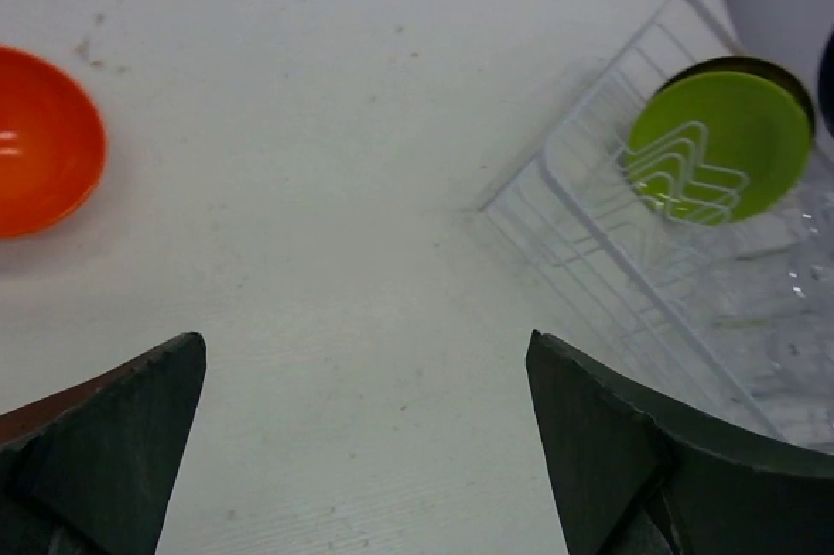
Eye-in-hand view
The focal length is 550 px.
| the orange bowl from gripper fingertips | 292mm. |
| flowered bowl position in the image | Not in this picture. |
